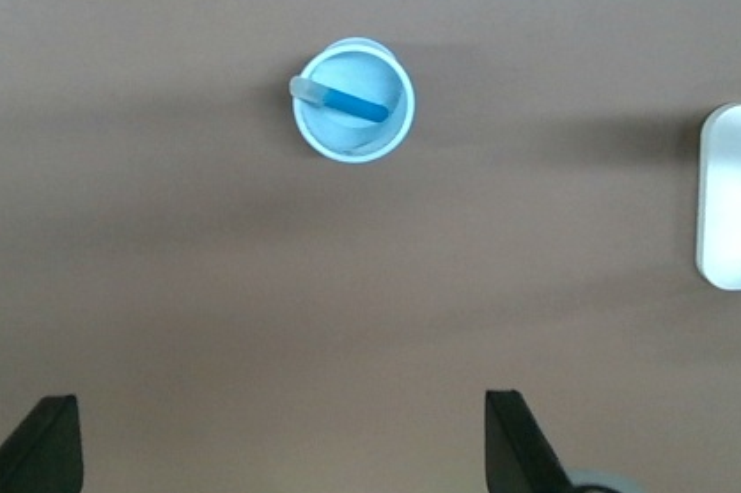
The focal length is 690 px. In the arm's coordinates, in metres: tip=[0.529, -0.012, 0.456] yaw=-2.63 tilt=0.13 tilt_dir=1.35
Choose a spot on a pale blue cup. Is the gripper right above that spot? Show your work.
Pale blue cup: pixel (383, 132)
Spot straight below the gripper: (353, 118)
Offset right in the image ≈ 0.025 m
Offset up in the image ≈ -0.008 m
Image right, in the arm's axes = (cos(yaw), sin(yaw)) = (cos(-2.63), sin(-2.63)) = (-0.872, -0.490)
Image up, in the arm's axes = (-sin(yaw), cos(yaw)) = (0.490, -0.872)
Move = offset right × image right + offset up × image up = 0.025 × (-0.872, -0.490) + (-0.008) × (0.490, -0.872) = (-0.026, -0.005) m
New position = tip + move = (0.529, -0.012) + (-0.026, -0.005) = (0.503, -0.017) m
Distance to move = √((-0.026)² + (-0.005)²) = 0.026 m
Lined up (within 0.02 m)? 0.026 ≥ 0.02, so no
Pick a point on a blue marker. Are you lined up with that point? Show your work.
Blue marker: pixel (350, 101)
Spot straight below the gripper: (353, 118)
Offset right in the image ≈ -0.002 m
Offset up in the image ≈ 0.016 m
Image right, in the arm's axes = (cos(yaw), sin(yaw)) = (cos(-2.63), sin(-2.63)) = (-0.872, -0.490)
Image up, in the arm's axes = (-sin(yaw), cos(yaw)) = (0.490, -0.872)
Move = offset right × image right + offset up × image up = -0.002 × (-0.872, -0.490) + 0.016 × (0.490, -0.872) = (0.010, -0.013) m
New position = tip + move = (0.529, -0.012) + (0.010, -0.013) = (0.539, -0.025) m
Distance to move = √(0.010² + (-0.013)²) = 0.016 m
Lined up (within 0.02 m)? 0.016 < 0.02, so yes
